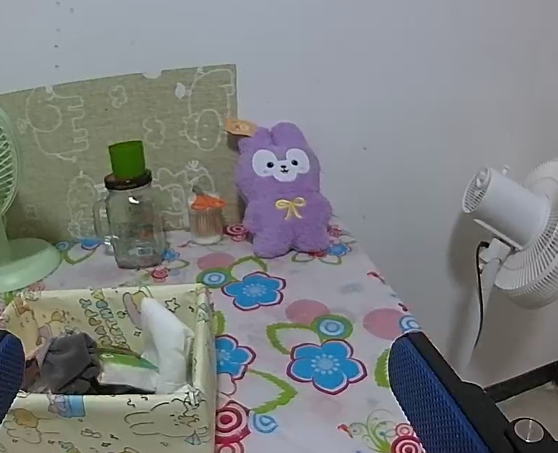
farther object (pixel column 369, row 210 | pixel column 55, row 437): pixel column 369, row 210
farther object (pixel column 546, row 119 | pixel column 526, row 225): pixel column 546, row 119
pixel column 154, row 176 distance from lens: 0.740 metres
